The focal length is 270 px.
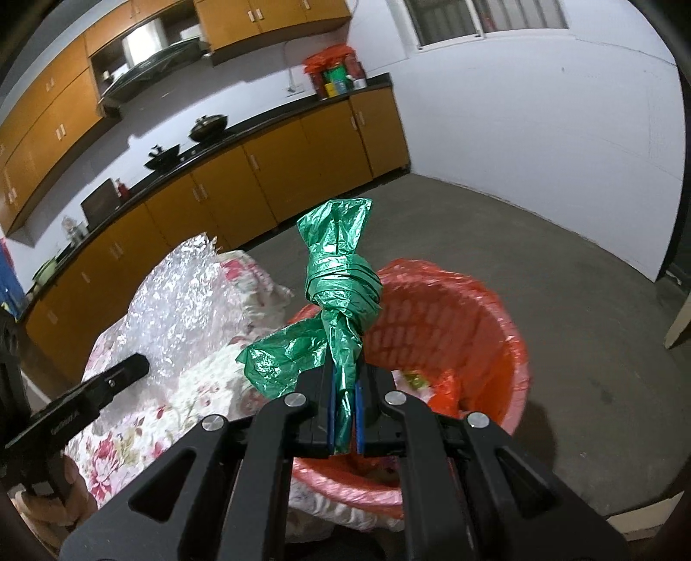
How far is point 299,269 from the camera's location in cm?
141.9

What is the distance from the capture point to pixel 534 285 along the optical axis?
2.740 feet

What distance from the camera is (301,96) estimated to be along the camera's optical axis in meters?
1.87

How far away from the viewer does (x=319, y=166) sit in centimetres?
173.0

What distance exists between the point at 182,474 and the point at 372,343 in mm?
370

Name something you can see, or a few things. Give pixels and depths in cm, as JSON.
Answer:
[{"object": "grey floor", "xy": [497, 225], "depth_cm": 118.8}, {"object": "white wall", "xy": [540, 130], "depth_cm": 83.8}, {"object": "red bin", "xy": [488, 311], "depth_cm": 26.4}]

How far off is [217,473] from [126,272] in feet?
6.83

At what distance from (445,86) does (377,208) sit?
933 mm

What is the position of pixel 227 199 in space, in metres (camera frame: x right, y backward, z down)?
(-0.769, -1.580, -0.531)

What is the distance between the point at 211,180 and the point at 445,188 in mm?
1548

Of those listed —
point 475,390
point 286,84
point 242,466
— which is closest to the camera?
point 242,466

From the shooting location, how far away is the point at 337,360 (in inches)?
4.00

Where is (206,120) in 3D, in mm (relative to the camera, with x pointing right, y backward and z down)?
(-926, -1375, -1072)

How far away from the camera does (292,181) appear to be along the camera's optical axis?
1.71m

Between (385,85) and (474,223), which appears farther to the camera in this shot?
(385,85)

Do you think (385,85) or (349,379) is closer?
(349,379)

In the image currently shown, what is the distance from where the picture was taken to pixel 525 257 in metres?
0.95

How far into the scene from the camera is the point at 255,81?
165.4cm
